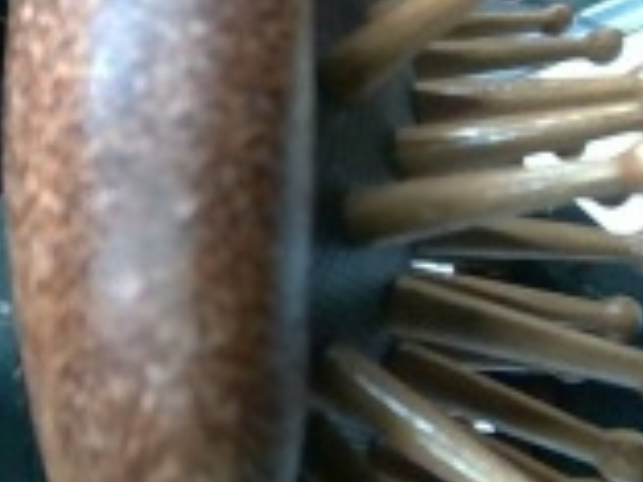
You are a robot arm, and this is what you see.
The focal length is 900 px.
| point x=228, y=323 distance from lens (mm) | 54 |
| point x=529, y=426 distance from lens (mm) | 76 |
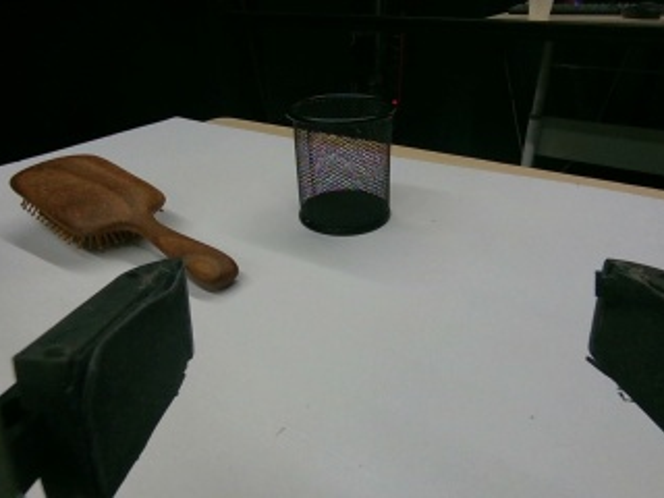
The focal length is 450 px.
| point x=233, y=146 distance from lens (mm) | 596 |
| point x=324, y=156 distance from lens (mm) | 348 |
